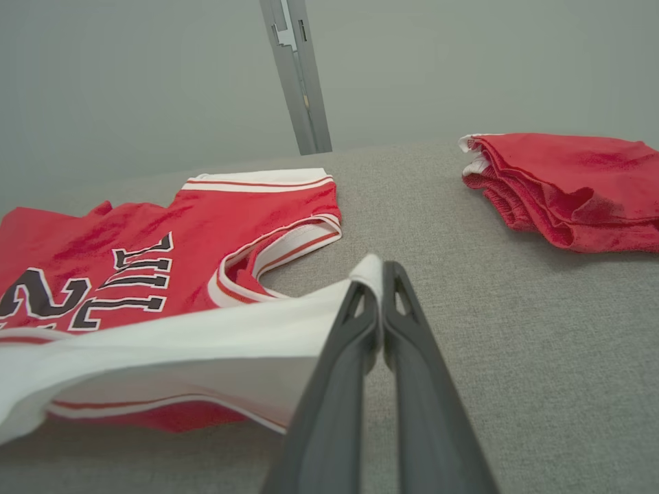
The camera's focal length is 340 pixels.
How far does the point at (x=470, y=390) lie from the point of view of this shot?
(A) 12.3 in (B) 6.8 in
(B) 6.8 in
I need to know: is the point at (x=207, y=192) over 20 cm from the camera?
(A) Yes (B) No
(A) Yes
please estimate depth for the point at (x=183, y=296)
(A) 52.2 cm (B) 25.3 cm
(B) 25.3 cm
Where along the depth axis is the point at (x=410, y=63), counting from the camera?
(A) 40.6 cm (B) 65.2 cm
(B) 65.2 cm
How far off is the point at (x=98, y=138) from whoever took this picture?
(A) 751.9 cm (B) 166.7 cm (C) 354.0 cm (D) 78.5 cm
(D) 78.5 cm
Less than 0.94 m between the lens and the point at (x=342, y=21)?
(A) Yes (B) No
(A) Yes
